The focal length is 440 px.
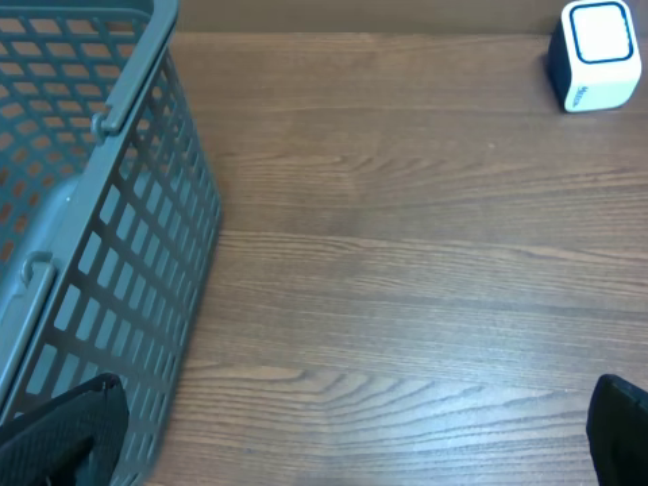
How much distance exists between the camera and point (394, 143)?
589mm

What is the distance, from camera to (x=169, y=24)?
32.7 centimetres

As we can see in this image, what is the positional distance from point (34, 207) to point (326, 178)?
1.191 feet

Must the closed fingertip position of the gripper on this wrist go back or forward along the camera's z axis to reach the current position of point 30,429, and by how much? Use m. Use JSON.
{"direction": "back", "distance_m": 0.023}

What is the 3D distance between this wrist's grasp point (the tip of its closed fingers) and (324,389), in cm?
37.8

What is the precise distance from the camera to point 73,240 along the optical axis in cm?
25.4

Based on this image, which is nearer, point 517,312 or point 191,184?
point 191,184

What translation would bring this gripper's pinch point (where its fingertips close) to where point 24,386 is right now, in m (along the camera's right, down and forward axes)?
(-0.155, 0.038, 0.132)

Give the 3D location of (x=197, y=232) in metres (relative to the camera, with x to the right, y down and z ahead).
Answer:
(-0.128, -0.010, 0.454)

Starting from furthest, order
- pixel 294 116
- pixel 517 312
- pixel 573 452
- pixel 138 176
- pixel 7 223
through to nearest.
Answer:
pixel 294 116, pixel 7 223, pixel 517 312, pixel 573 452, pixel 138 176

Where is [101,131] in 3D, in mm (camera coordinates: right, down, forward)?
(-140, -71, 285)

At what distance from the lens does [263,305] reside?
0.504 m

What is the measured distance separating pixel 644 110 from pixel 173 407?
27.44 inches

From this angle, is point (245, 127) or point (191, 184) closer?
point (191, 184)

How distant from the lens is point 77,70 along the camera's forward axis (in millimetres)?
461

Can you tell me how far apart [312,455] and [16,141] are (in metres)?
0.473

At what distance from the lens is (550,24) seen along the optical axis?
64.1 cm

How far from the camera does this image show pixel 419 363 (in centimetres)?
45.4

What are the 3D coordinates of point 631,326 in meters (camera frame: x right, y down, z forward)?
(0.326, 0.088, 0.443)

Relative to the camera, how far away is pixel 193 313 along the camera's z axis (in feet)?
1.593

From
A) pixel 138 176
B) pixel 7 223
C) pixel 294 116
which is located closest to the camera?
pixel 138 176

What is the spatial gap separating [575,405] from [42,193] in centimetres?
65.9

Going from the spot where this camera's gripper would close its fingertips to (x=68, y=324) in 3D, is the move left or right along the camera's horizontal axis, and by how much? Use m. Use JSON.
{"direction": "left", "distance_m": 0.154}

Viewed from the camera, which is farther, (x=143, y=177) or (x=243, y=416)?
(x=243, y=416)

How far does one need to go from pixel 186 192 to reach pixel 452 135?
0.359 meters

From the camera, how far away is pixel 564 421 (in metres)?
0.411

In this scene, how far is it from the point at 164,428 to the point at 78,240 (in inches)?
10.44
